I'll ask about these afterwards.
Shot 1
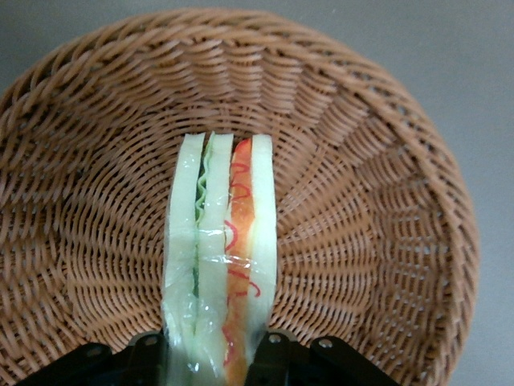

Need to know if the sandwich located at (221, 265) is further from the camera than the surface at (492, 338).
no

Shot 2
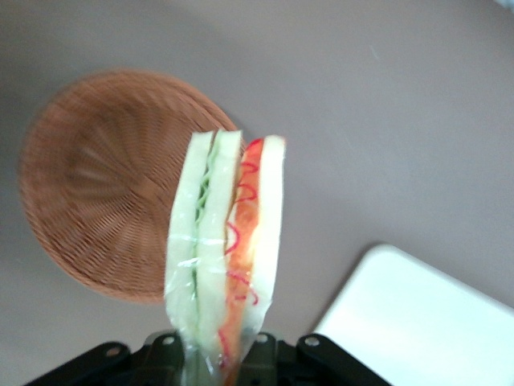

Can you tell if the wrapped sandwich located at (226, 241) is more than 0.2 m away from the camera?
no

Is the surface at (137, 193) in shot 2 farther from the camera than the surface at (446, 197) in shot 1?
yes

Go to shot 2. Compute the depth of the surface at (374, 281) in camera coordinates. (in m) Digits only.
0.476

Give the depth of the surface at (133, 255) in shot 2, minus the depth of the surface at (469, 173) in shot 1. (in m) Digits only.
0.225

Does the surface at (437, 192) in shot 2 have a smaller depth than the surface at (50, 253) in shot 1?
no

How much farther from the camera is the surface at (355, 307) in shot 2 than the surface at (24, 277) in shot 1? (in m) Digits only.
0.291

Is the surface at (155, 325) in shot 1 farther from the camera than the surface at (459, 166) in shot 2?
no

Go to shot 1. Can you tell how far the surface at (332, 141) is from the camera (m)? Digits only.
0.195

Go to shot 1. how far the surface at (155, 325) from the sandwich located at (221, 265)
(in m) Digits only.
0.117

